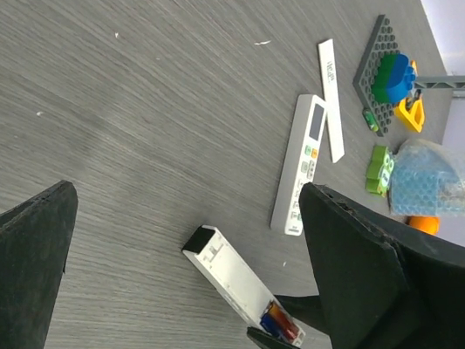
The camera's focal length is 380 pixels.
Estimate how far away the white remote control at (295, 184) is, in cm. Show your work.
Actual span ≈ 14.6 cm
Opposite edges: (285, 233), (314, 95)
Span in pixels = √((314 − 285)² + (233 − 95)²) = 141 px
Distance from the camera = focal length × actual span / span in pixels = 380 × 14.6 / 141 = 39.3 cm
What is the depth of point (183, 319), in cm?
31.6
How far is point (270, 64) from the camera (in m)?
0.370
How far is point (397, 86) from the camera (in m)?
0.500
